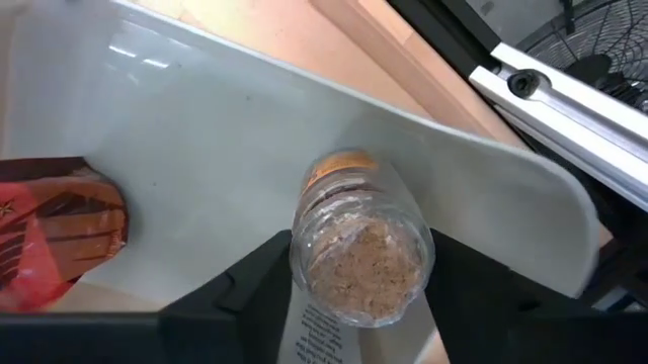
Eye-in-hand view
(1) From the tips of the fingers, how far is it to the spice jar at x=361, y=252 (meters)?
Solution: roughly 0.028 meters
